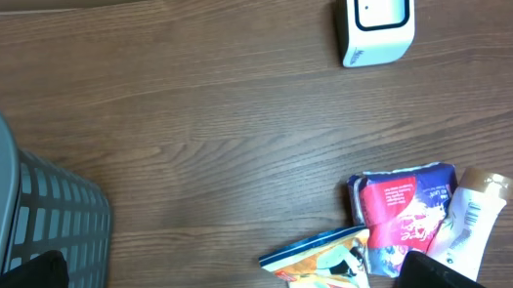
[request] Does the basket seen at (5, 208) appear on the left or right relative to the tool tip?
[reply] left
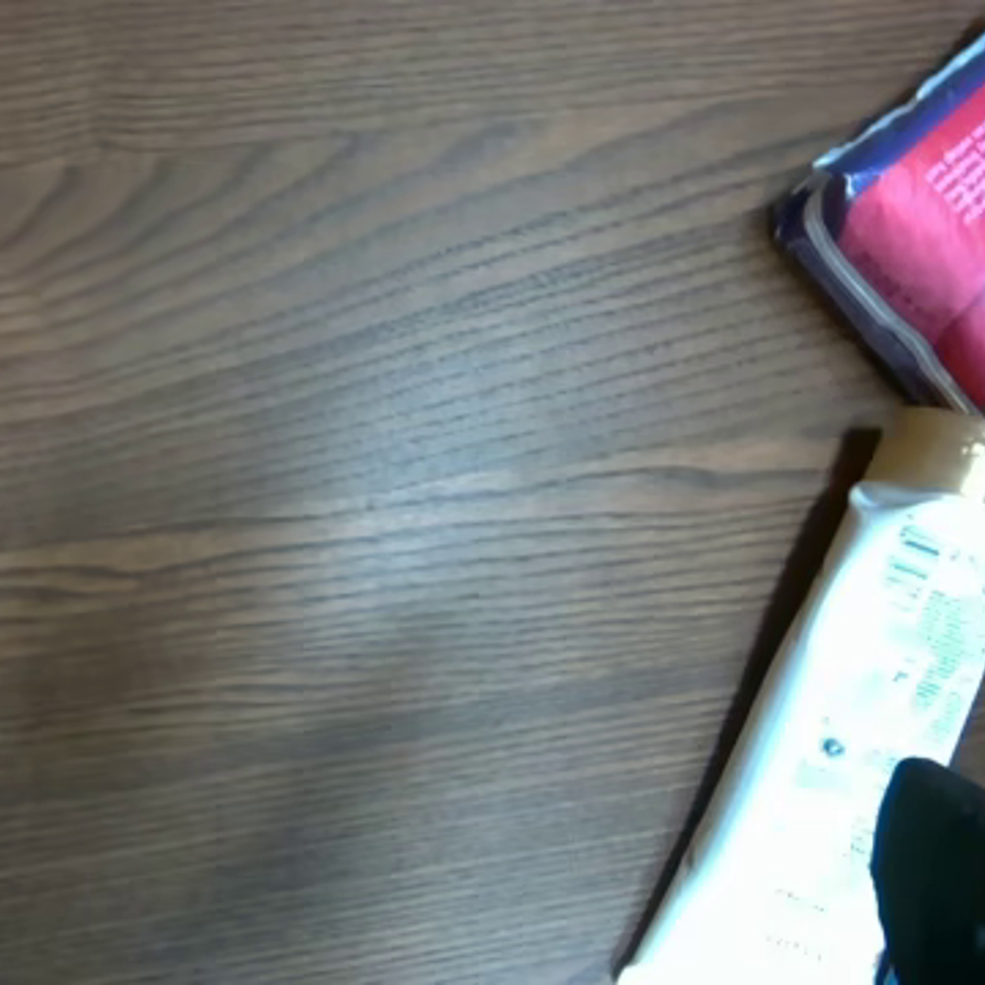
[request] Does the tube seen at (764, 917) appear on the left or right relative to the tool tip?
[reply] right
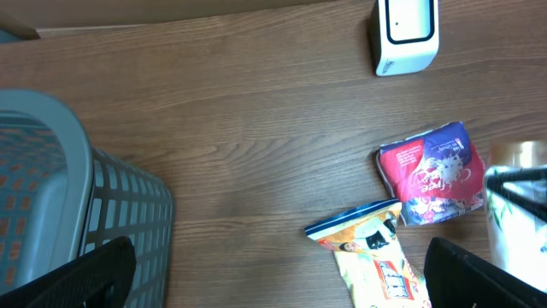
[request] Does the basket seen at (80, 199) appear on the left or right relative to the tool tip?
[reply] left
